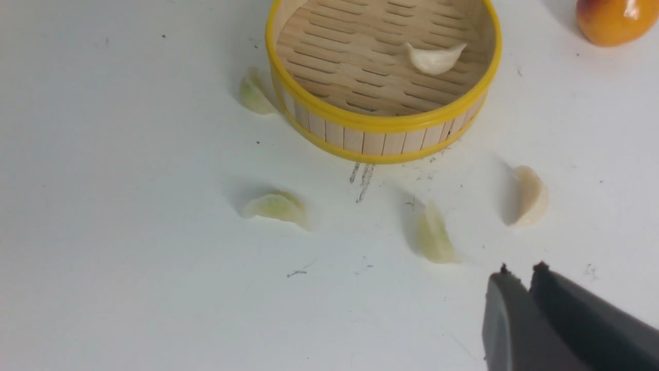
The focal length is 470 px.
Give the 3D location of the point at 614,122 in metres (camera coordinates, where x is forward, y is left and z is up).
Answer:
(0.470, -0.275, 0.071)

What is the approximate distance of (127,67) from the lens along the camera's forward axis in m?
0.50

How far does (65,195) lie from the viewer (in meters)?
0.43

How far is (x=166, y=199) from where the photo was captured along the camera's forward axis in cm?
43.3

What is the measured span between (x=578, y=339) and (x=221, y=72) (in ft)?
1.56

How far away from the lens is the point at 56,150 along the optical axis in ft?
1.50

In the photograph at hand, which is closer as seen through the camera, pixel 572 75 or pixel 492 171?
pixel 492 171

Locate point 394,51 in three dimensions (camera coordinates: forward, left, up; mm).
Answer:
(476, -56, 145)

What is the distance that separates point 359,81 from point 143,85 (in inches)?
8.99

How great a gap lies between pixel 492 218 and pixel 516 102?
0.14 metres

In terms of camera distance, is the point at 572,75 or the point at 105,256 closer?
the point at 105,256

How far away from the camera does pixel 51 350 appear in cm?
37.4

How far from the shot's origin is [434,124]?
40.6 cm

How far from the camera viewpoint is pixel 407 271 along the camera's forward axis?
40.1cm

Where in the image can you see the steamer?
(381,123)

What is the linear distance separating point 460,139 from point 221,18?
0.30 meters

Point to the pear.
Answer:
[612, 18]

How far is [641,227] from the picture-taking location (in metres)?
0.42

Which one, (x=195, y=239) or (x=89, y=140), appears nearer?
(x=195, y=239)
